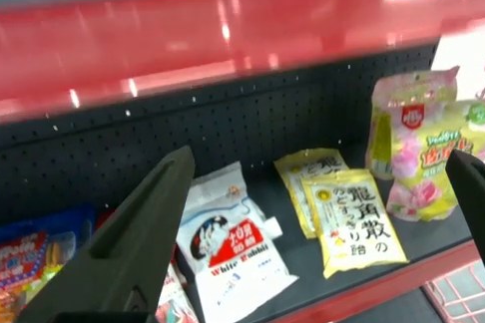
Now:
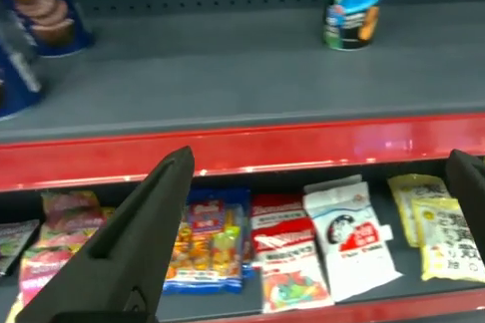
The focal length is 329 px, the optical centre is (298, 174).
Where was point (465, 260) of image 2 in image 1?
[372, 241]
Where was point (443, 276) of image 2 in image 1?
[348, 267]
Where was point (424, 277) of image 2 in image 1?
[326, 274]
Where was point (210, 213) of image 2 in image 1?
[20, 256]
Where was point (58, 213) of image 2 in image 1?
out of view
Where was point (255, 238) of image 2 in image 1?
hidden
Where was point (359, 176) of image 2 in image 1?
[238, 164]
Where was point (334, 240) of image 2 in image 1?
[201, 254]
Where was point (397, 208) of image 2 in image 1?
[288, 194]
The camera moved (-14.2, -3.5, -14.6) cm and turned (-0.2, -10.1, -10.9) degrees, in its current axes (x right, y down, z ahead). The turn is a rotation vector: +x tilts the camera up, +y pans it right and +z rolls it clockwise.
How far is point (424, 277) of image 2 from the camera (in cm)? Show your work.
In image 1: (326, 274)
Lens distortion: small
Without the rotation = (326, 274) rotated by (0.2, 10.1, 10.9) degrees = (365, 284)
Shift in x = 365 - 424 = -59 px
Pixels from centre = 365 - 298 = 67 px
Depth = (focal length × move right - pixels from centre × move ahead) / shift = (329 × (-14.2) - 67 × (-14.6)) / (-59) = (-4671.8 - (-978.2)) / (-59) = -3693.6 / (-59) = 62.6 cm
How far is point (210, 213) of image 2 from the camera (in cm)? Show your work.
In image 1: (20, 256)
Lens distortion: small
Without the rotation = (20, 256) rotated by (0.2, 10.1, 10.9) degrees = (99, 203)
Shift in x = 99 - 210 = -111 px
Pixels from centre = 99 - 298 = -199 px
Depth = (focal length × move right - pixels from centre × move ahead) / shift = (329 × (-14.2) - (-199) × (-14.6)) / (-111) = (-4671.8 - 2905.4) / (-111) = -7577.2 / (-111) = 68.3 cm
